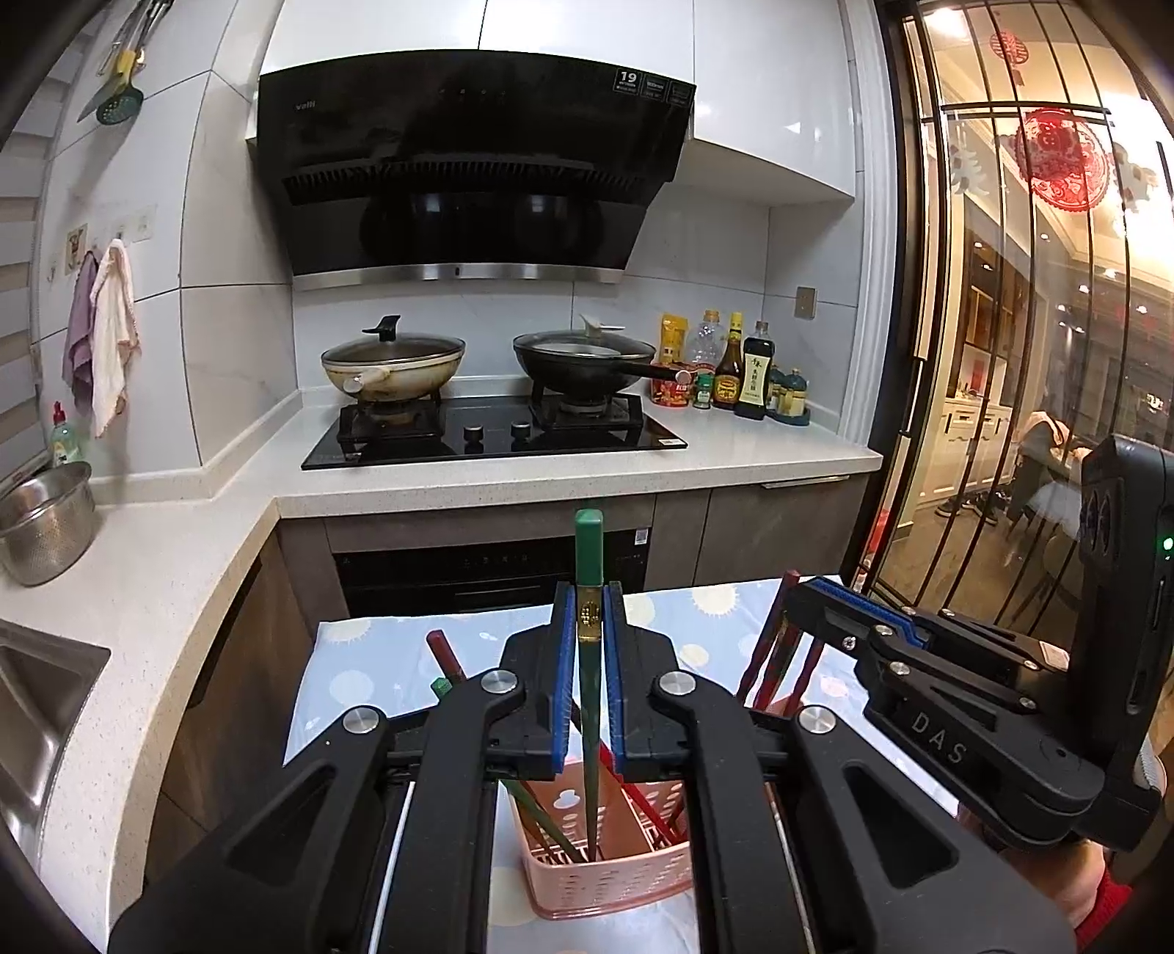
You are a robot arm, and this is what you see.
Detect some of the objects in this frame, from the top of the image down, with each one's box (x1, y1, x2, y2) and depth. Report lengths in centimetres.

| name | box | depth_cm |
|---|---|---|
| black range hood | [256, 50, 695, 289] | 73.0 |
| yellow food packet | [657, 313, 688, 365] | 128.5 |
| stainless steel pot | [321, 315, 465, 402] | 77.8 |
| dark sauce bottle | [734, 320, 775, 419] | 111.3 |
| black frying pan | [514, 329, 691, 401] | 89.8 |
| black gas stove | [302, 387, 687, 470] | 90.8 |

